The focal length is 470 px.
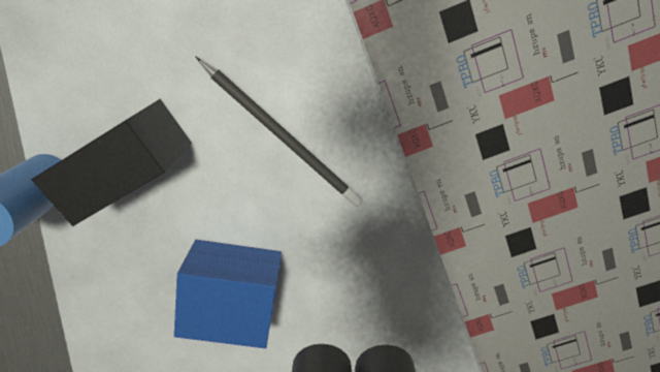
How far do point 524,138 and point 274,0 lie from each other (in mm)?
955

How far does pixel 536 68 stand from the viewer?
1.042 metres

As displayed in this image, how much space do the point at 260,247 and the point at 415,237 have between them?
116 mm

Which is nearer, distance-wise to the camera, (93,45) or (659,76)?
(93,45)

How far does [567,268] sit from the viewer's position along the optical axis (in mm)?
1238

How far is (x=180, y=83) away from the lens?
0.304 m

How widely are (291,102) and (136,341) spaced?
237 millimetres

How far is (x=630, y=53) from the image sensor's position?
1031mm

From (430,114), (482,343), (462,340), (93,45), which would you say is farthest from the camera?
(482,343)

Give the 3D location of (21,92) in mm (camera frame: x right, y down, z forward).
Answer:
(-202, -61, 305)

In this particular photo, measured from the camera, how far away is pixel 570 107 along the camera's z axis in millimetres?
1076

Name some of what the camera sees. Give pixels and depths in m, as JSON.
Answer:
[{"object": "pen", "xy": [281, 132], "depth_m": 0.309}, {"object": "block", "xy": [226, 293], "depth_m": 0.309}, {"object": "box", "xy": [113, 163], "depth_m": 0.262}, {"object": "cylinder", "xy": [23, 195], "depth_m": 0.275}]

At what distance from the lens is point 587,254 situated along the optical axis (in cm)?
122.4

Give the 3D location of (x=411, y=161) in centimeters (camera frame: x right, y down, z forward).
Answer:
(19.8, -5.8, 112.2)

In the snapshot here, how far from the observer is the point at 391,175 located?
329 mm

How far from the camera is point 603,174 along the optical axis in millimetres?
1138

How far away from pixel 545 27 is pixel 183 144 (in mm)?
955

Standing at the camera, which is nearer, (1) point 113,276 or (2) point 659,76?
(1) point 113,276
